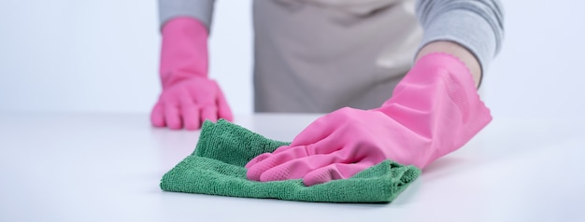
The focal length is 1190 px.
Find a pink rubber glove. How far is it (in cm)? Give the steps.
Location: (384, 128)
Endpoints: (249, 178), (476, 92)
Span in the image = √((476 - 249)² + (178 - 92)²) = 243 px
Actual span ≈ 25.0 cm
Depth = focal length · actual span / span in the image = 1190 · 25.0 / 243 = 122.4 cm
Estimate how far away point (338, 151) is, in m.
1.17
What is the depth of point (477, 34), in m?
1.45
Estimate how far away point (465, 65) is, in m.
1.39
